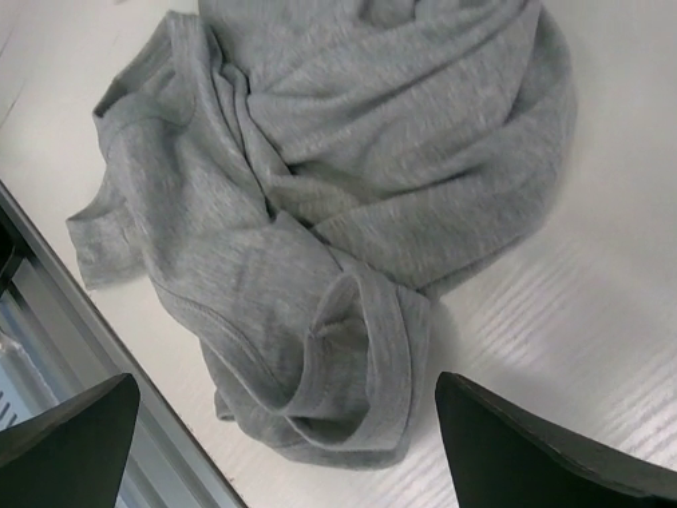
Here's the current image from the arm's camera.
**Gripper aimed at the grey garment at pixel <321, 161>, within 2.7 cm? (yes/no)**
yes

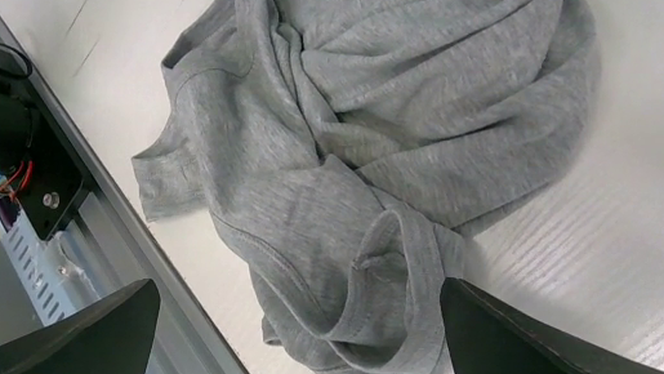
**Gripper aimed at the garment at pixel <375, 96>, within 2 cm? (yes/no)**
no

